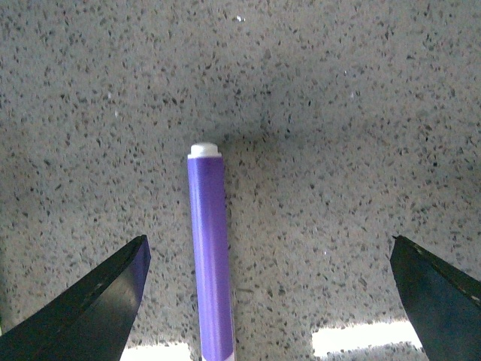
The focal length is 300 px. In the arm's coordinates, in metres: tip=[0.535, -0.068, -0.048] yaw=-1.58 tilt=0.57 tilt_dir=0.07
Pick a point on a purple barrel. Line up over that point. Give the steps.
Purple barrel: at (210, 264)
Where the gripper would land: (261, 233)
Gap right in the picture ≈ -0.023 m
Gap up in the picture ≈ -0.012 m
Picture right, in the arm's axes = (cos(yaw), sin(yaw)) = (cos(-1.58), sin(-1.58)) = (-0.009, -1.000)
Picture up, in the arm's axes = (-sin(yaw), cos(yaw)) = (1.000, -0.009)
Move = gap right × picture right + gap up × picture up = -0.023 × (-0.009, -1.000) + (-0.012) × (1.000, -0.009) = (-0.012, 0.023) m
New position = tip + move = (0.535, -0.068) + (-0.012, 0.023) = (0.523, -0.045) m
Length of the move = √((-0.012)² + 0.023²) = 0.026 m
Lined up before the move (within 0.02 m)? 0.026 ≥ 0.02, so no
